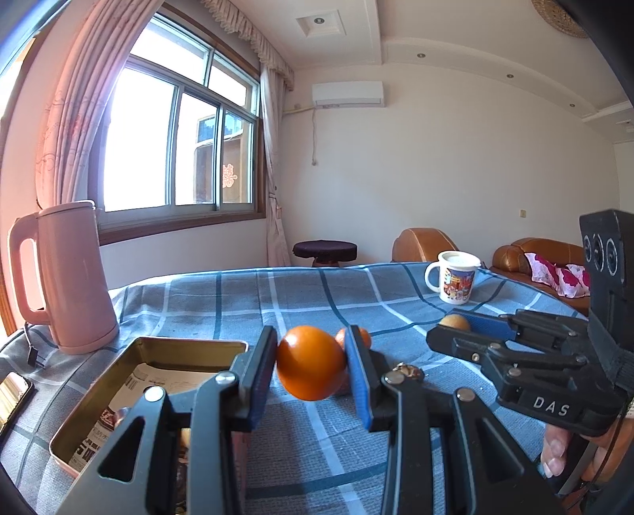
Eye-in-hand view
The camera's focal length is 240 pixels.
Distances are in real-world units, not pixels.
line length point [421, 249] to point [472, 201]: 147 centimetres.
point [123, 302]/point [420, 171] farther from lens: Point [420, 171].
camera range to point [378, 106]: 213 centimetres.
point-to-point distance point [123, 302]–point [420, 171]: 263 centimetres.
viewer distance to point [251, 71]: 173 centimetres.
point [277, 227] camera depth: 249 centimetres.
